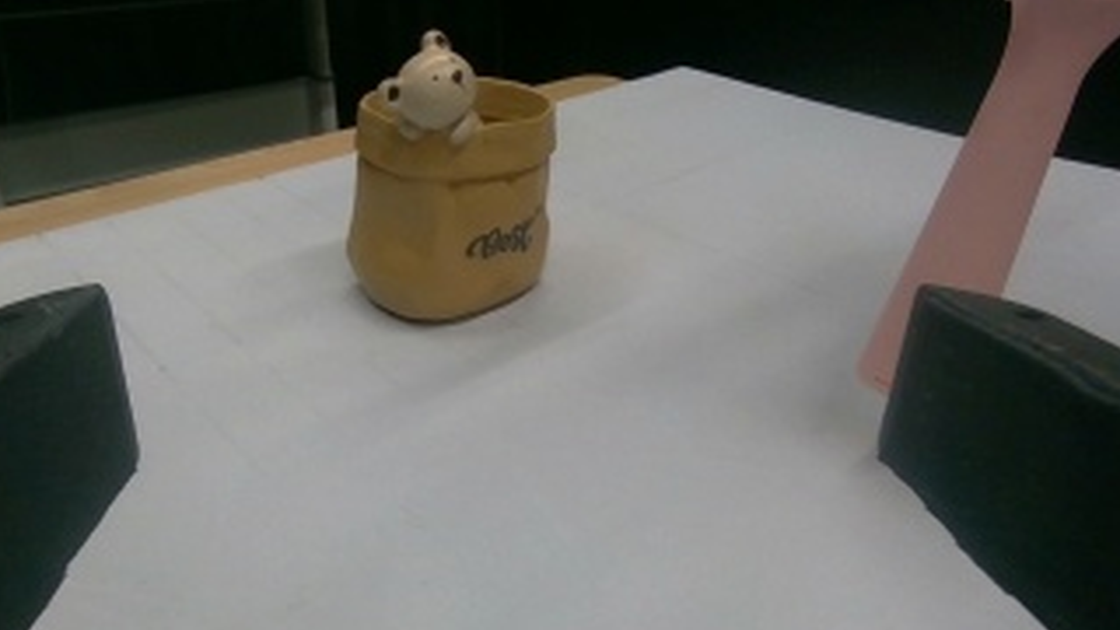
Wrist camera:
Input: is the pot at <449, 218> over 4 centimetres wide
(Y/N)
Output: Y.
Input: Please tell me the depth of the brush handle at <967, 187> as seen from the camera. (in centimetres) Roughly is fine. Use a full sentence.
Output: Relative to the camera, the brush handle at <967, 187> sits at a depth of 20 centimetres.
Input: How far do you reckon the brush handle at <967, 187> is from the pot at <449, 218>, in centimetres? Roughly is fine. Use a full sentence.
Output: The direct distance between the brush handle at <967, 187> and the pot at <449, 218> works out to 16 centimetres.
